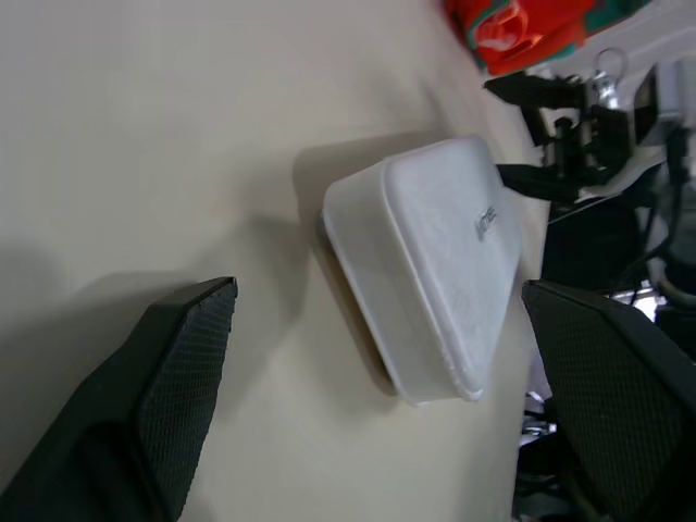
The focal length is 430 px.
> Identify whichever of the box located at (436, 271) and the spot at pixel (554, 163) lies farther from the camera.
spot at pixel (554, 163)
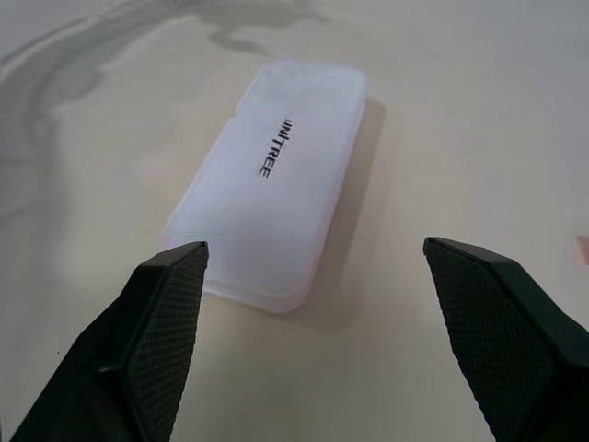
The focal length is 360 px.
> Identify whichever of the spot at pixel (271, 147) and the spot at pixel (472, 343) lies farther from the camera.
spot at pixel (271, 147)
